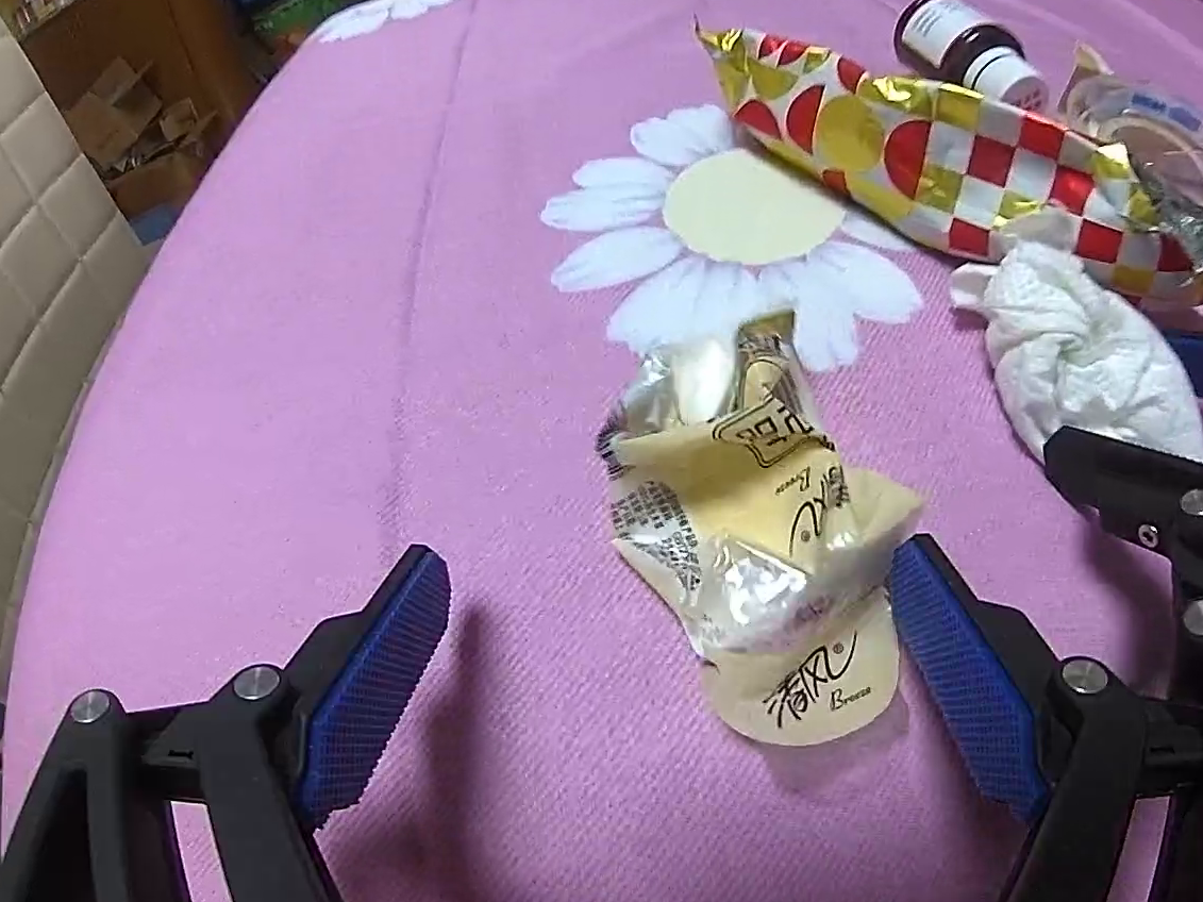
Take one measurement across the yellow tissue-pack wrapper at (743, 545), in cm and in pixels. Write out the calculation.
Actual size ~ 4.7 cm
Edges: (659, 596), (868, 471)
Size in the image = sqrt((868 - 659)**2 + (596 - 471)**2) = 244 px
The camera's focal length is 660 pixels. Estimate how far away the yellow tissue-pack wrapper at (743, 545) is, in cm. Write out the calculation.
Depth = focal length * actual size / size in the image = 660 * 4.7 / 244 = 12.7 cm
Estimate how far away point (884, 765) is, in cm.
10.3
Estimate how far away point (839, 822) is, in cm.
9.7
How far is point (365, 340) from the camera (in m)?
0.18
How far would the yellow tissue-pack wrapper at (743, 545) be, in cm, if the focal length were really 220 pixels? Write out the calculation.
Depth = focal length * actual size / size in the image = 220 * 4.7 / 244 = 4.2 cm
